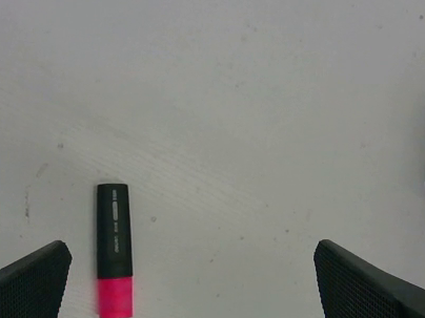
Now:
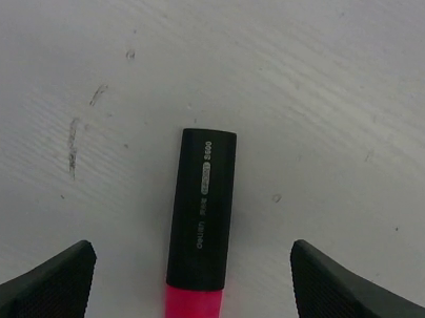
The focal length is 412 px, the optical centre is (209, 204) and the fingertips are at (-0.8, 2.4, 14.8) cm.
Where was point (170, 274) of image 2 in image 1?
[99, 271]
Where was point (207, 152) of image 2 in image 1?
[114, 196]
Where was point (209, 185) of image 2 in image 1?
[118, 214]
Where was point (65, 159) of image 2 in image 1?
[22, 211]
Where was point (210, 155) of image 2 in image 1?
[116, 197]
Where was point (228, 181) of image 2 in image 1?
[127, 211]
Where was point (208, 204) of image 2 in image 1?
[118, 225]
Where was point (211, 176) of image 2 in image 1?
[118, 209]
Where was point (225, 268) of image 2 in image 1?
[132, 262]
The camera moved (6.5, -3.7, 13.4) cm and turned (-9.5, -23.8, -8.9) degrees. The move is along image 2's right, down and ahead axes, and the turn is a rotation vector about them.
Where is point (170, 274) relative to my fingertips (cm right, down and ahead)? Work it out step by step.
In image 1: (99, 271)
Lens distortion: small
Without the rotation = (99, 271) rotated by (9.5, 23.8, 8.9) degrees = (270, 197)
Disparity in x = 270 - 170 = 100 px
Pixels from centre = 270 - 209 = 61 px
Depth = (focal length × move right - pixels from centre × move ahead) / disparity = (412 × 6.5 - 61 × 13.4) / 100 = (2678 - 817.4) / 100 = 1860.6 / 100 = 18.6 cm
Right of the camera = (x - centre x) × depth / focal length = (170 - 209) × 18.6 / 412 = -1.8 cm
Down from the camera = (y - centre y) × depth / focal length = (274 - 204) × 18.6 / 412 = 3.2 cm
Offset = (right, down, depth) - fingertips = (-1.8, 3.2, 18.6) - (-0.8, 2.4, 14.8) = (-1.0, 0.8, 3.8) cm
Is that point where the fingertips would close? no
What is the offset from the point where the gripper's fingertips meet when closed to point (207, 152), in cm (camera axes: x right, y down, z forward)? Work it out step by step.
In image 1: (114, 196)
Lens distortion: small
Without the rotation = (114, 196) rotated by (9.5, 23.8, 8.9) degrees = (295, 125)
Disparity in x = 295 - 207 = 88 px
Pixels from centre = 295 - 209 = 86 px
Depth = (focal length × move right - pixels from centre × move ahead) / disparity = (412 × 6.5 - 86 × 13.4) / 88 = (2678 - 1152.4) / 88 = 1525.6 / 88 = 17.3 cm
Right of the camera = (x - centre x) × depth / focal length = (207 - 209) × 17.3 / 412 = -0.1 cm
Down from the camera = (y - centre y) × depth / focal length = (152 - 204) × 17.3 / 412 = -2.2 cm
Offset = (right, down, depth) - fingertips = (-0.1, -2.2, 17.3) - (-0.8, 2.4, 14.8) = (0.7, -4.6, 2.5) cm
Is that point where the fingertips would close? no
